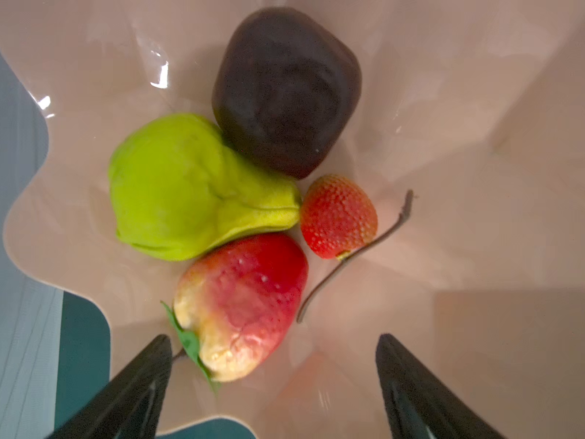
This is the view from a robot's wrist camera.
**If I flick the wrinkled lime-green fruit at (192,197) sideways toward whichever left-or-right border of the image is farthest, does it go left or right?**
Right.

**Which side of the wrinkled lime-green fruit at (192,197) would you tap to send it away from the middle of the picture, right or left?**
Right.

